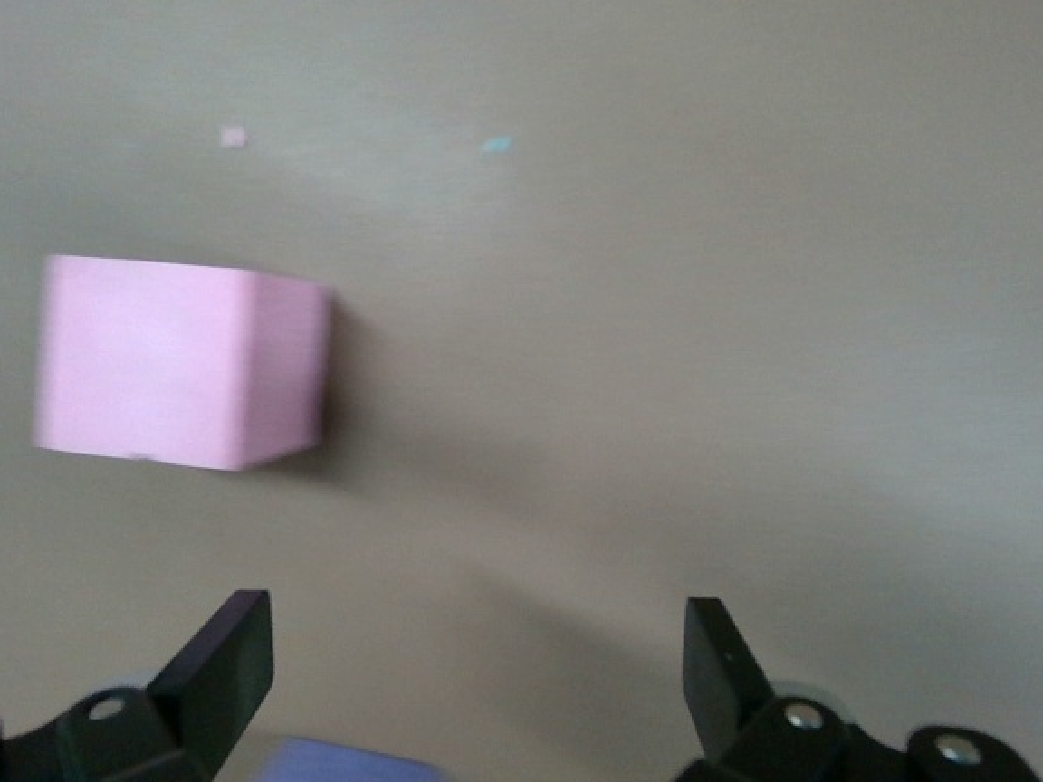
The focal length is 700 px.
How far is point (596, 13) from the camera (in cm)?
24.6
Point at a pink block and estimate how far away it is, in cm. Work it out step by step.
Location: (189, 366)
Opposite edges: (172, 463), (189, 266)
Size in the image = √((189 − 172)² + (463 − 266)²) = 198 px
Actual size ≈ 5.8 cm
Depth = focal length × actual size ÷ size in the image = 700 × 5.8 ÷ 198 = 20.5 cm
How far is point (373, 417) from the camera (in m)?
0.26
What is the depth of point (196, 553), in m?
0.27
